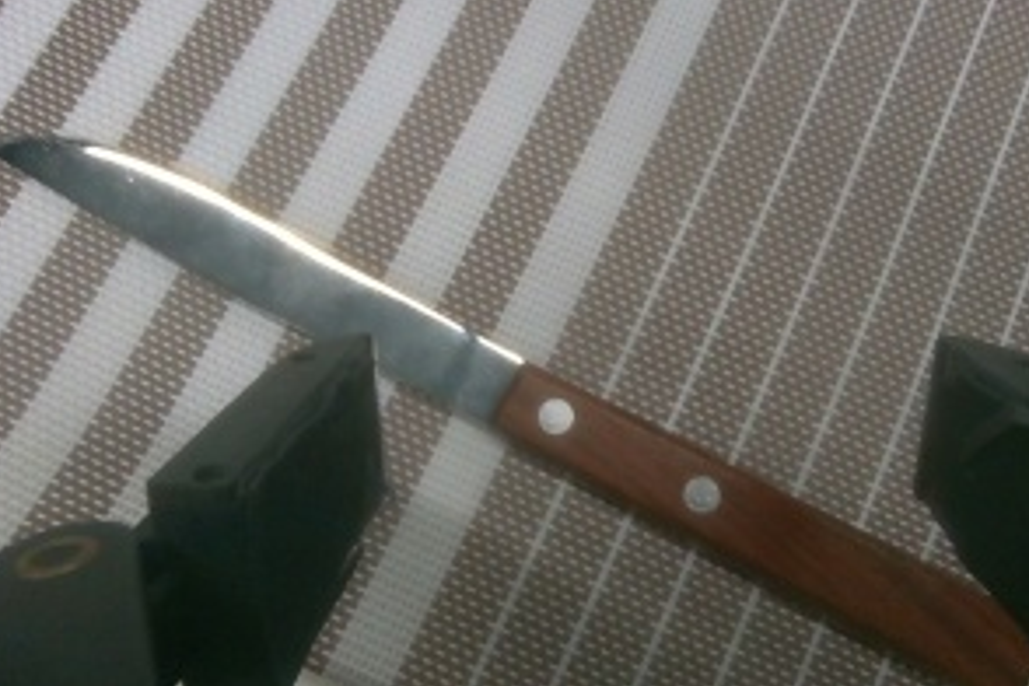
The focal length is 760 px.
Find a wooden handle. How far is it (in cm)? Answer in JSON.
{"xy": [897, 600], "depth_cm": 13.3}
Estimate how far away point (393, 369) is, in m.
0.141
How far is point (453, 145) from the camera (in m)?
0.149
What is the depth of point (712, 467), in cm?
13.7
